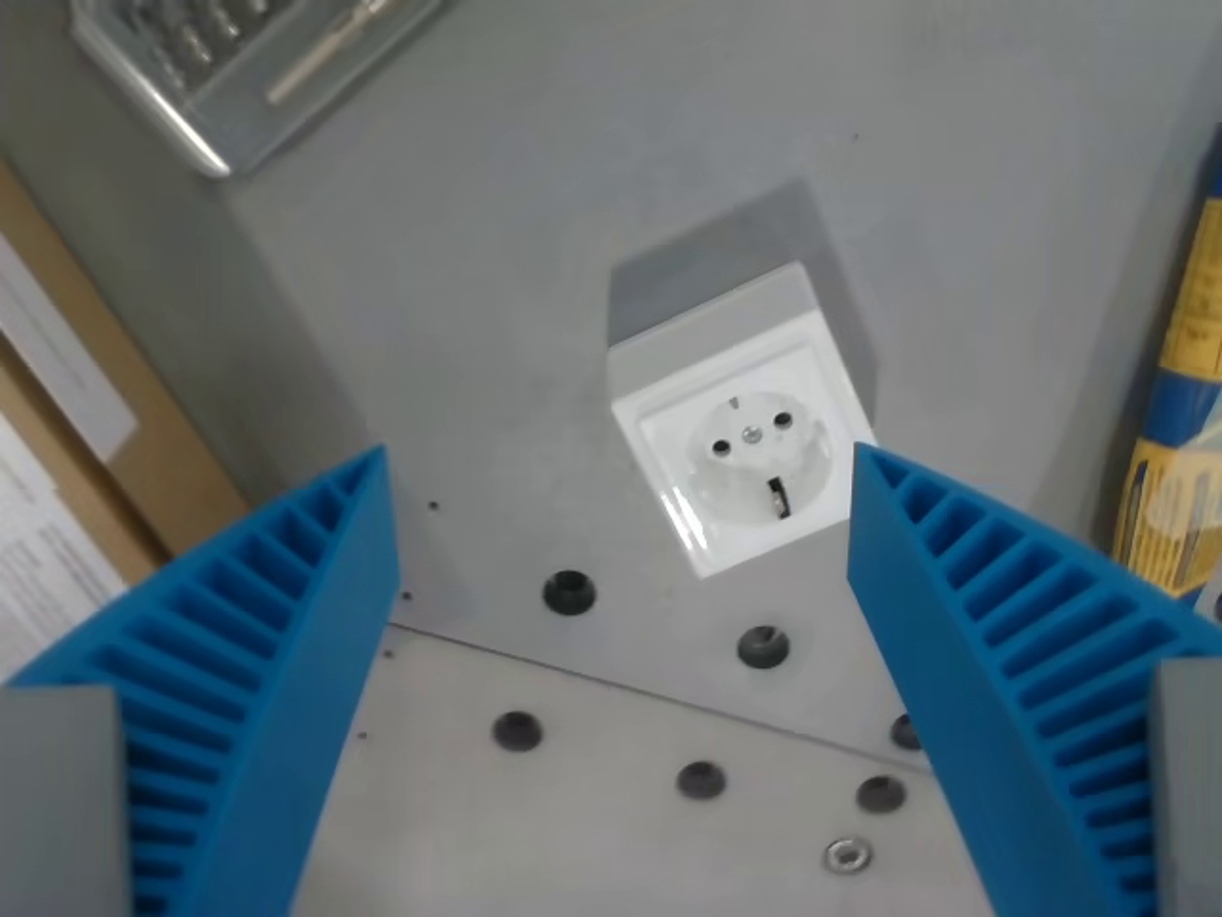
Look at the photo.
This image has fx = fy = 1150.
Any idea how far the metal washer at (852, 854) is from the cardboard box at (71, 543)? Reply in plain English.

Close to 29.4 cm.

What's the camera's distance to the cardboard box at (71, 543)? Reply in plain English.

The camera is 31.5 cm from the cardboard box at (71, 543).

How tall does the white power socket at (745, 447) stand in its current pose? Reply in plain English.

It's 4.8 cm tall.

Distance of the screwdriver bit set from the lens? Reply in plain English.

Maybe 30.7 cm.

